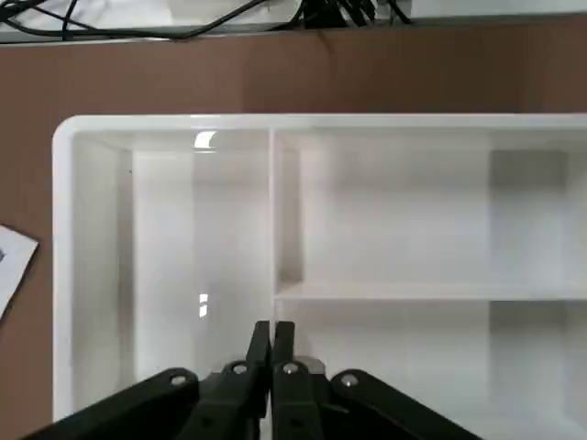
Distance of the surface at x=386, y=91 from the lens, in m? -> 0.324
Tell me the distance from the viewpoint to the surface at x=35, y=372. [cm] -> 32.3
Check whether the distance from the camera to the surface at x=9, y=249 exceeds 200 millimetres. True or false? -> true
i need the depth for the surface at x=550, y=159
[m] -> 0.167
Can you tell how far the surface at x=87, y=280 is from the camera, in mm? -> 151
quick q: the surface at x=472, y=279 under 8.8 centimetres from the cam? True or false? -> false
